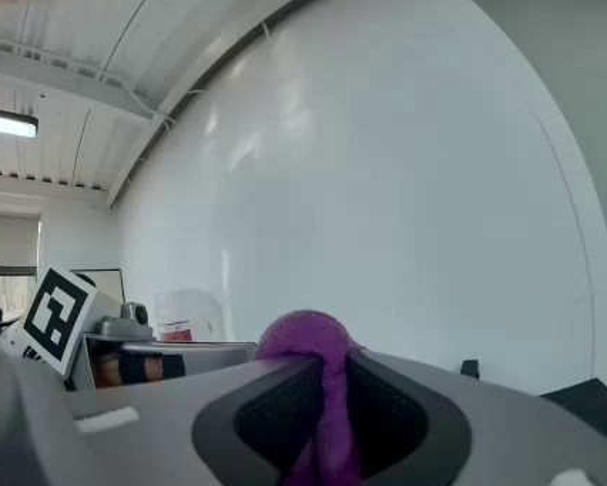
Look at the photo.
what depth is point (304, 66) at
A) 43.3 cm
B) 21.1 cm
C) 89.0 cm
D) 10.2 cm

C) 89.0 cm

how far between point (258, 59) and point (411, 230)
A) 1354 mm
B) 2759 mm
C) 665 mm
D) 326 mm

A) 1354 mm

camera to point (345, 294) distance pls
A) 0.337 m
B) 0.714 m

B) 0.714 m

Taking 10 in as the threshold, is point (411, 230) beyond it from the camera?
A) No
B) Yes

B) Yes

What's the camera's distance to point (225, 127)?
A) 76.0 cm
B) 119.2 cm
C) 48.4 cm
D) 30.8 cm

B) 119.2 cm

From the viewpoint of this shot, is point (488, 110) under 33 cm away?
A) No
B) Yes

A) No

